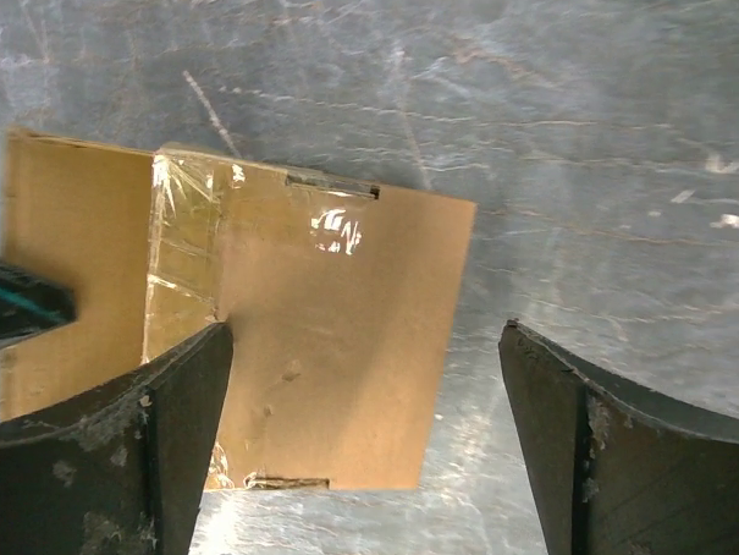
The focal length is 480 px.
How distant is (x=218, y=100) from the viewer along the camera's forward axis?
22.7 cm

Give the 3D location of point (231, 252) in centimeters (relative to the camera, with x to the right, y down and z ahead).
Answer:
(-4.2, -0.8, 14.6)

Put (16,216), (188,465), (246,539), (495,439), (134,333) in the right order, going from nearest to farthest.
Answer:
1. (188,465)
2. (16,216)
3. (134,333)
4. (495,439)
5. (246,539)

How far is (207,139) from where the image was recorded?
231 millimetres

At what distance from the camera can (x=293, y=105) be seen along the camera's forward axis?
22.2cm

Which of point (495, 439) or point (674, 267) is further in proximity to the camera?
point (495, 439)

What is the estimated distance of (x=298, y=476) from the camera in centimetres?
16.6

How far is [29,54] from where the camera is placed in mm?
239

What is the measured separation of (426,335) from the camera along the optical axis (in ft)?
0.560

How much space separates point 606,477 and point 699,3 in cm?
20.2

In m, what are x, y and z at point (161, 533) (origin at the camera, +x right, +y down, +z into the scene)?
(-0.043, 0.054, 0.099)

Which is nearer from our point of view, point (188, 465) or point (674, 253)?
point (188, 465)

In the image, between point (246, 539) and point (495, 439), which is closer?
point (495, 439)

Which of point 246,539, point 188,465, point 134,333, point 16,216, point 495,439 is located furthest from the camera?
point 246,539

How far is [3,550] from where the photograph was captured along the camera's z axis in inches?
2.39

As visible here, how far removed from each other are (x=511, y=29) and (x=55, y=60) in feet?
0.722

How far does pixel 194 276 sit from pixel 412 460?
10.3cm

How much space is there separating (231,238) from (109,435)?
0.076 m

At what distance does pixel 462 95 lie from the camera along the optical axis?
210 mm

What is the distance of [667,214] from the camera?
0.204 meters

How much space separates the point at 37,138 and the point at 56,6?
13.3 cm

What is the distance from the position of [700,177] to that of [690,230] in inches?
0.88

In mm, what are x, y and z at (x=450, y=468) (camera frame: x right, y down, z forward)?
(40, 95, 237)
